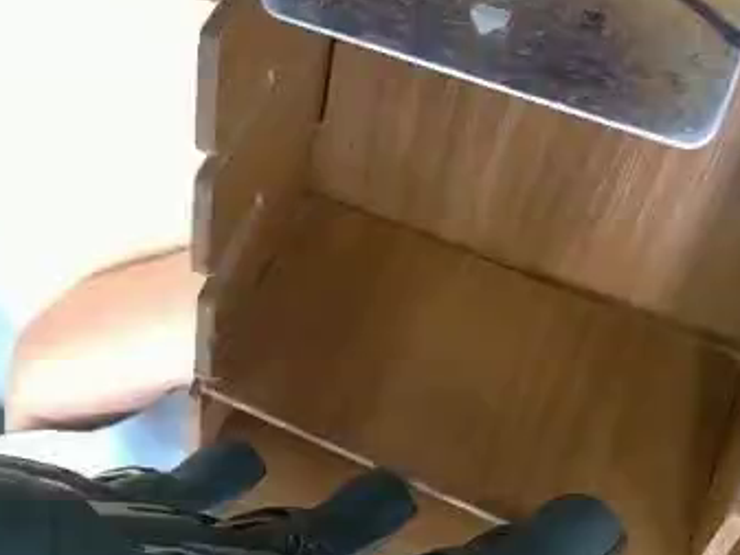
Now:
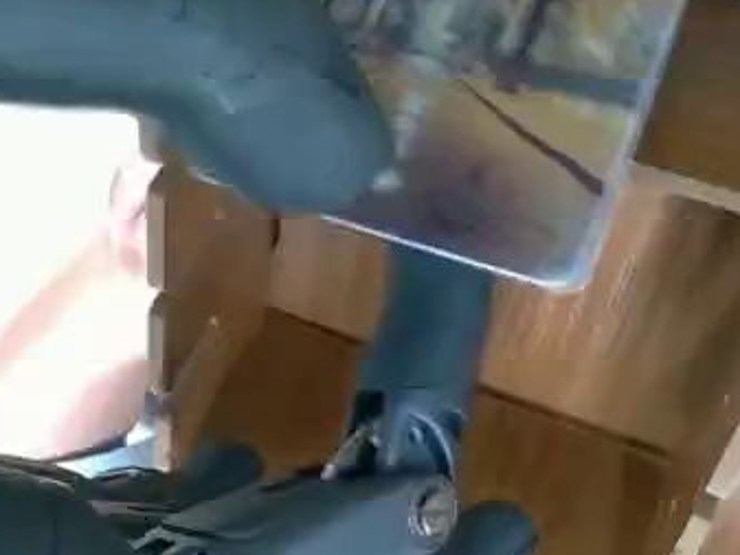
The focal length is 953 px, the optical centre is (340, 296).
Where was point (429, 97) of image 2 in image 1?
out of view
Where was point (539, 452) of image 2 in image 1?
[608, 346]
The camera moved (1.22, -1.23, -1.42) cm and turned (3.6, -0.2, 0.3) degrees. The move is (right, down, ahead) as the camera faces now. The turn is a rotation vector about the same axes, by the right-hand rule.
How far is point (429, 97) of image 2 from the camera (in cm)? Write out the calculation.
Match in image 1: out of view, so can't triangulate
Depth by eye: about 13.7 cm
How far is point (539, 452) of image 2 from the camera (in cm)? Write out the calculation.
Match in image 1: (608, 346)
Lens distortion: small
Corrected for the turn = (608, 346) rotated by (-3.6, 0.2, -0.3) degrees = (613, 405)
Shift in x = 613 - 539 = 74 px
Pixels from centre = 613 - 340 = 273 px
Depth = (focal length * move right - pixels from centre * move ahead) / shift = (953 * 1.22 - 273 * (-1.42)) / 74 = (1162.66 - (-387.66)) / 74 = 1550.32 / 74 = 21.0 cm
